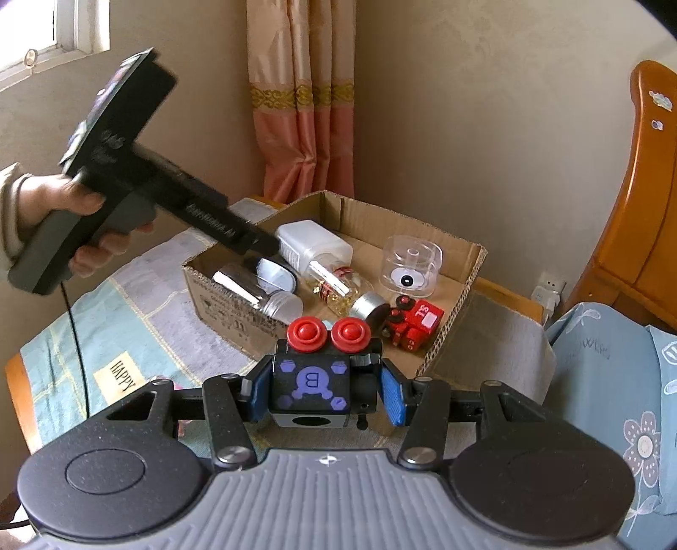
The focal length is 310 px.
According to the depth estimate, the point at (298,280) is 15 inches from the camera.
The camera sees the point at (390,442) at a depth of 10 inches.
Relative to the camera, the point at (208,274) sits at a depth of 13 inches.
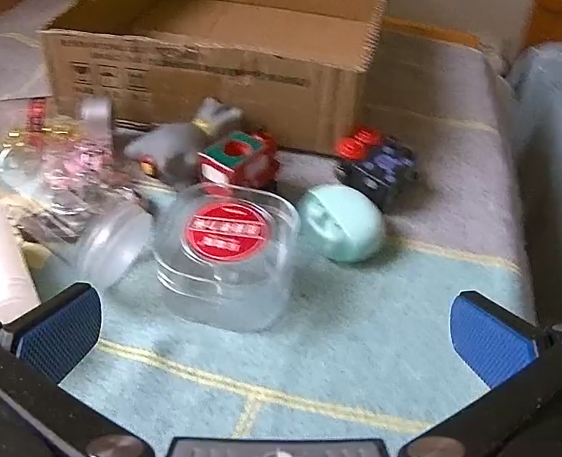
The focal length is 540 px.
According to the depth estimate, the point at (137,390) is 10 inches from the camera.
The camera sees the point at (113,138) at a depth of 15 inches.
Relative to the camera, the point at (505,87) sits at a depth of 22 inches.
